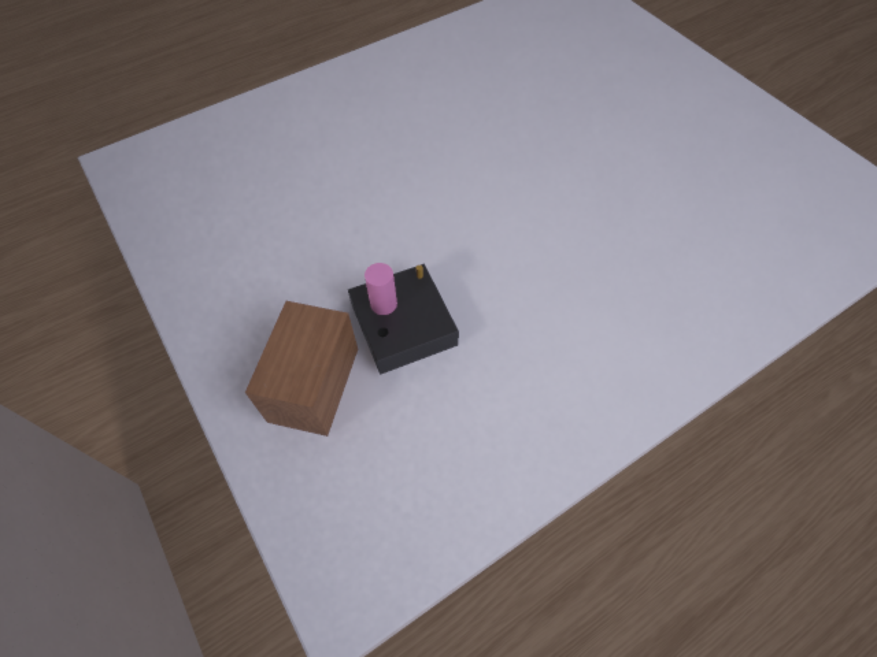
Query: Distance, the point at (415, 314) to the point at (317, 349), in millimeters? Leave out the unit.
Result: 102
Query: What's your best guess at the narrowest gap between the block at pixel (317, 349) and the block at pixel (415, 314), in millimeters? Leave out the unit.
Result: 10
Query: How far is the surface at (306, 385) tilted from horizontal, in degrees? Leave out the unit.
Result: 0
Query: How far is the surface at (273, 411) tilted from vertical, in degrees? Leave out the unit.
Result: 0
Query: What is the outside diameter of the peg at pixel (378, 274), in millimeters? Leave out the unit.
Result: 24
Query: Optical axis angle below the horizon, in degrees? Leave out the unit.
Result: 59
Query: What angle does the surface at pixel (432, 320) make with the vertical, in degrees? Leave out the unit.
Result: 90
